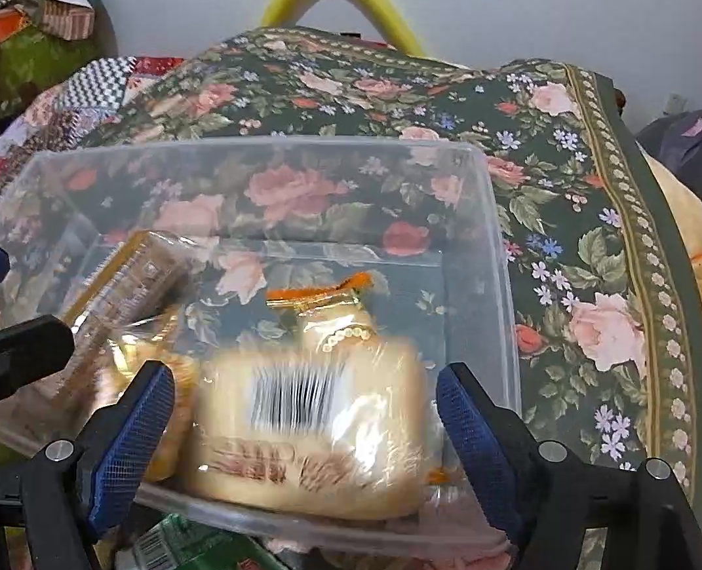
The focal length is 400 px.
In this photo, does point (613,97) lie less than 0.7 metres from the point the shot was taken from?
yes
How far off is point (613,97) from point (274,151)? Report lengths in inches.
16.3 inches
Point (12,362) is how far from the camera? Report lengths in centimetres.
7.9 centimetres
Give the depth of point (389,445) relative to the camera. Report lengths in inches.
4.6 inches
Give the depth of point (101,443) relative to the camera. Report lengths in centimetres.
6.8 centimetres
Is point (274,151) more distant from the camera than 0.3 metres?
no
